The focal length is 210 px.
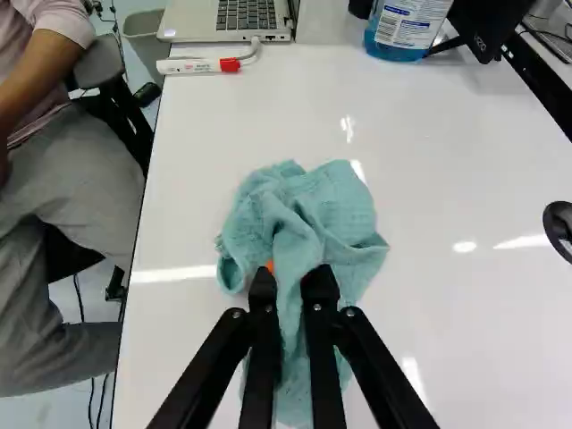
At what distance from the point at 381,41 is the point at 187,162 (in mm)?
350

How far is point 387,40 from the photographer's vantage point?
0.329 meters

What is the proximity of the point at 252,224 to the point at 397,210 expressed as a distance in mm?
167

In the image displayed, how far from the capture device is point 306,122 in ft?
0.947

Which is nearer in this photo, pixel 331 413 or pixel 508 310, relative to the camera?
pixel 331 413

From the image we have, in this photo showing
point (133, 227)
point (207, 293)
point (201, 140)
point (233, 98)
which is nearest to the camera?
point (207, 293)

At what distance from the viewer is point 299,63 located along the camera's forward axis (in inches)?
13.42

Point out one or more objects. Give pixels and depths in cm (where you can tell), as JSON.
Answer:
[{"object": "towel", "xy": [344, 210]}, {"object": "laptop", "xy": [234, 16], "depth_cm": 36.3}, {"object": "red-capped marker", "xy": [198, 65], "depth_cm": 31.2}]

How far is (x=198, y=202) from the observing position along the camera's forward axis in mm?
232

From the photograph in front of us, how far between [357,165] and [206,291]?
21.8cm

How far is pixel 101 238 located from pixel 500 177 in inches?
25.77

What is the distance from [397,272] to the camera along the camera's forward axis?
0.701ft

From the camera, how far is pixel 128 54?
1511mm

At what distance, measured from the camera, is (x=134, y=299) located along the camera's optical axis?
19.1cm

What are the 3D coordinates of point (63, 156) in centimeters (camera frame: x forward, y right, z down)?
(41.4, -46.2, -13.2)

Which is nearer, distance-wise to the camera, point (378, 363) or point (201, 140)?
point (378, 363)

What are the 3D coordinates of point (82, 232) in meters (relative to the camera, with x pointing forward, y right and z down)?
(0.408, -0.411, 0.019)

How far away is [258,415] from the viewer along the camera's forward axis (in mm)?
79
